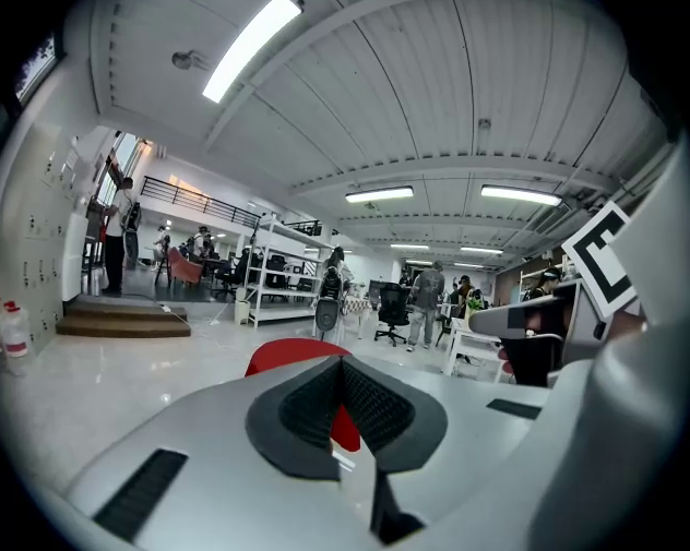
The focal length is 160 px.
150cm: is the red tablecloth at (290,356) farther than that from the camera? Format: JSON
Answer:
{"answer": false}
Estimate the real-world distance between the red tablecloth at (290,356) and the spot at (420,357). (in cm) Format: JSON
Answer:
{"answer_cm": 237.3}
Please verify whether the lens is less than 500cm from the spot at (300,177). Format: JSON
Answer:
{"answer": true}
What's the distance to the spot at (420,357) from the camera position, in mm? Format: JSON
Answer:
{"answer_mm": 2326}
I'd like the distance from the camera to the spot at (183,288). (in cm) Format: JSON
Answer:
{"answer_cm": 254.8}
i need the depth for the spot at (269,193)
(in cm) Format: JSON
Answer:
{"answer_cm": 290.9}
